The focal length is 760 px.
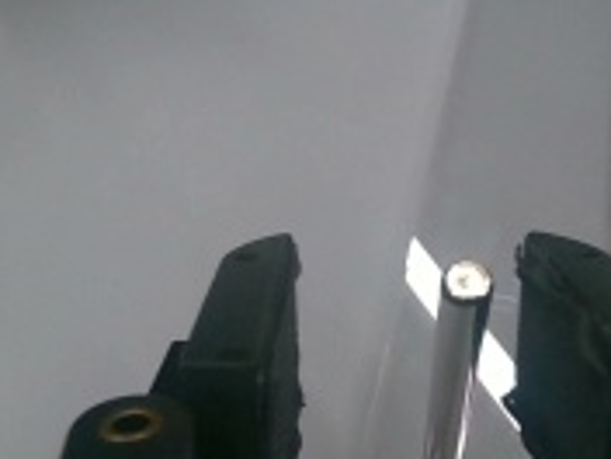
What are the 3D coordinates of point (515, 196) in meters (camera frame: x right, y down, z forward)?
(0.052, -0.008, 0.185)

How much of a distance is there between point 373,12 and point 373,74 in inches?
1.25

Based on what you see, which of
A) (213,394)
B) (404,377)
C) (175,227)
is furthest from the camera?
(175,227)

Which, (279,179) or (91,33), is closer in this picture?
(279,179)

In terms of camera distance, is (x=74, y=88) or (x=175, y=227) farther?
(x=74, y=88)

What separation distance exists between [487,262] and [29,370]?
103mm

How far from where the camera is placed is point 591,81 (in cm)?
21.2

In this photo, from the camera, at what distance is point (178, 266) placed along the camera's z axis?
7.00 inches

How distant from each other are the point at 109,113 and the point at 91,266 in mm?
55

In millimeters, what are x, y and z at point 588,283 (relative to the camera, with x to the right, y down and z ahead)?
(31, 6, 82)

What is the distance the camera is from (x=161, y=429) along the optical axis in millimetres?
67

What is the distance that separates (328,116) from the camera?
0.208m

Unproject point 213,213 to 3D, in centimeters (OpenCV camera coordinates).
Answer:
(-2.2, -0.4, 18.8)

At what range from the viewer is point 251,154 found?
0.201 metres

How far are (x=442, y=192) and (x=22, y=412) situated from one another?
0.108m

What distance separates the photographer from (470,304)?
89mm

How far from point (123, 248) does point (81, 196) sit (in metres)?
0.022

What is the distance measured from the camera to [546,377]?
3.31 inches

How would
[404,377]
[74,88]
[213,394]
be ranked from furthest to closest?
[74,88]
[404,377]
[213,394]

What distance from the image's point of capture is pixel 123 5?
250 millimetres

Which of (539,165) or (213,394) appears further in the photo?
(539,165)

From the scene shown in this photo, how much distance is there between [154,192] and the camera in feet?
0.636
